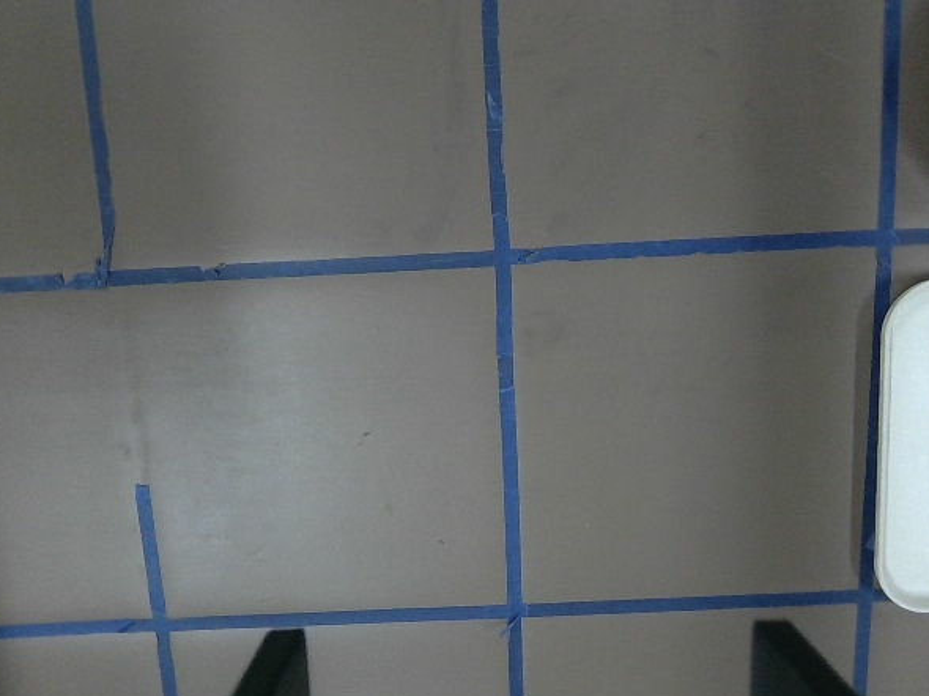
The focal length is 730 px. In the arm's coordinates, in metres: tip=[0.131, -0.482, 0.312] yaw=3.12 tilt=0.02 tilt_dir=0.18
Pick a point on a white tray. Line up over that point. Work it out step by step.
White tray: at (925, 471)
Where the gripper would land: (499, 409)
Gap right in the image ≈ 0.279 m
Gap up in the image ≈ -0.048 m
Image right, in the arm's axes = (cos(yaw), sin(yaw)) = (cos(3.12), sin(3.12)) = (-1.000, 0.022)
Image up, in the arm's axes = (-sin(yaw), cos(yaw)) = (-0.022, -1.000)
Move = gap right * image right + gap up * image up = 0.279 * (-1.000, 0.022) + (-0.048) * (-0.022, -1.000) = (-0.278, 0.054) m
Target = tip + move = (0.131, -0.482) + (-0.278, 0.054) = (-0.147, -0.428) m
Distance to move = sqrt((-0.278)^2 + 0.054^2) = 0.283 m
Already lined up (within 0.02 m)? 0.283 >= 0.02, so no
